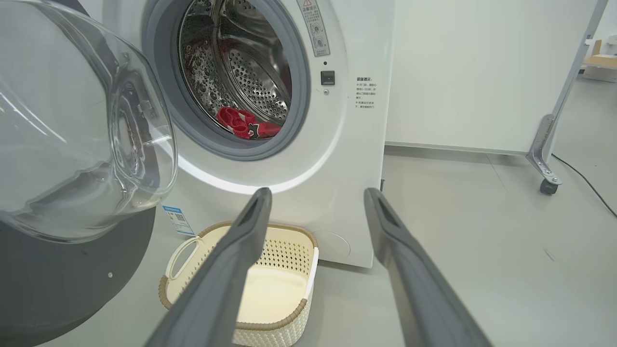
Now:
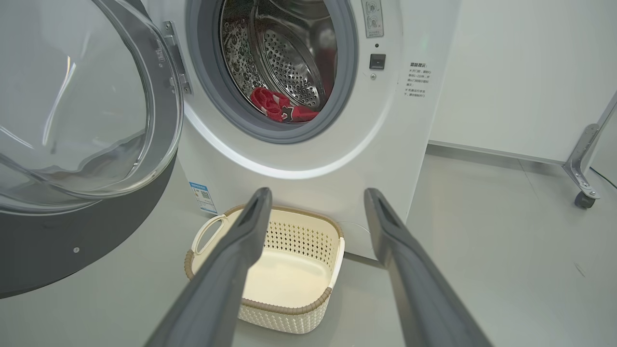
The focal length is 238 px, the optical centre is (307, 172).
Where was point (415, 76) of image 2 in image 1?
[363, 90]
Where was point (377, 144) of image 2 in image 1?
[337, 155]
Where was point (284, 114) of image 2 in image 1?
[251, 132]
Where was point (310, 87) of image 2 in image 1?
[279, 102]
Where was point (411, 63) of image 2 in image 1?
[358, 78]
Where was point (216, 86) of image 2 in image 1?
[180, 110]
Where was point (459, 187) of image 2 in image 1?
[431, 186]
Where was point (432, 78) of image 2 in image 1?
[378, 90]
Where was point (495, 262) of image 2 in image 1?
[468, 255]
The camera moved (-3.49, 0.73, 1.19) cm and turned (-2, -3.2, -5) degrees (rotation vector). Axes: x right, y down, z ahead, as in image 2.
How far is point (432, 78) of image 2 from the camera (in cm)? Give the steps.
In image 1: (378, 90)
Lens distortion: small
With the camera's turn undone = (378, 90) rotated by (2, 3.2, 5) degrees = (401, 86)
Parallax in x = 401 - 432 = -31 px
Pixels from centre = 401 - 307 = 94 px
Depth = (focal length * move right - pixels from centre * move ahead) / parallax = (238 * (-3.49) - 94 * 1.19) / (-31) = (-830.62 - 111.86) / (-31) = -942.48 / (-31) = 30.4 cm
